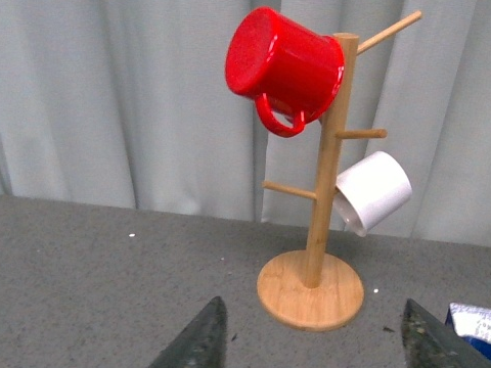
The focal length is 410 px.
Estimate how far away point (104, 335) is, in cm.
42.9
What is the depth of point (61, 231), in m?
0.57
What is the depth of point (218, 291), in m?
0.49
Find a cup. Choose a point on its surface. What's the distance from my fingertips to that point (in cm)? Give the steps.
Where the fingertips would meet: at (314, 312), depth ≈ 10.2 cm
Cup: at (283, 66), depth ≈ 28.9 cm
Forward = object depth - fingertip depth = 28.9 - 10.2 = 18.7 cm
Right of the fingertips ≈ -0.2 cm
Down from the fingertips ≈ -14.0 cm
Straight-line distance = √(forward² + right² + down²) = √(18.7² + (-0.2)² + (-14.0)²) = 23.4 cm
